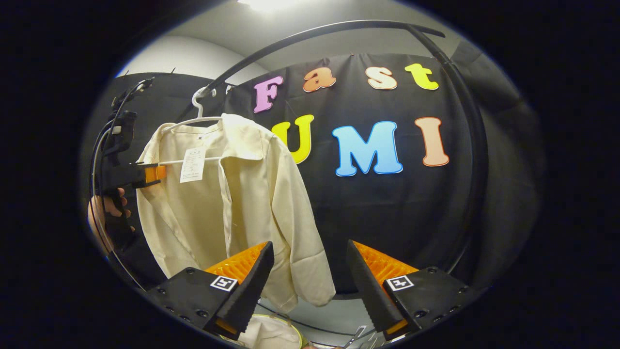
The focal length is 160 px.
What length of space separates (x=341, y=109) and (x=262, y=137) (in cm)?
59.0

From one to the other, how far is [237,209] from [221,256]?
0.17m

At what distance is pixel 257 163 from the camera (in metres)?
0.26

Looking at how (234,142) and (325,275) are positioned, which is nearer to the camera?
(234,142)

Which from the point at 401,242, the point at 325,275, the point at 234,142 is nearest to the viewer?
the point at 234,142

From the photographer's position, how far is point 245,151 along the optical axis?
9.37 inches

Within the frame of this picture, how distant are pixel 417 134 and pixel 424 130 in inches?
1.94

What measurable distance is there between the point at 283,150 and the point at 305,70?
88.0cm

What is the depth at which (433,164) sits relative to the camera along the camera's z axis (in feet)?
1.84

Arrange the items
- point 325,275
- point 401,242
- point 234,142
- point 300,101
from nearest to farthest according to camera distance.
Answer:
point 234,142, point 325,275, point 401,242, point 300,101

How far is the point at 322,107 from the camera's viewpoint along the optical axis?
74.1 centimetres

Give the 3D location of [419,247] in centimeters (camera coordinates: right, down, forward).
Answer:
(56.3, 41.0, 58.3)

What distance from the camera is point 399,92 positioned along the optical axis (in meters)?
0.59

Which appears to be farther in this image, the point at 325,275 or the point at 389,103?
the point at 389,103

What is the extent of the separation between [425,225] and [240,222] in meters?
0.78

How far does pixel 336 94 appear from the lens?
2.337 feet

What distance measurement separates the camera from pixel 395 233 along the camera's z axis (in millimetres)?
631

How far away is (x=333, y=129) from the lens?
2.376ft

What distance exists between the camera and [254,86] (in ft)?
3.00

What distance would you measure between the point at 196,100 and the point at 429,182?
2.965ft

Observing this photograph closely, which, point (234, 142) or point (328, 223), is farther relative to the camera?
point (328, 223)

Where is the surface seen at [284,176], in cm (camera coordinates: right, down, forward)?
(-5.0, -0.4, 28.2)

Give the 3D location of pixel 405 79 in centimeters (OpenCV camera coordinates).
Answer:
(52.5, -62.4, 57.1)
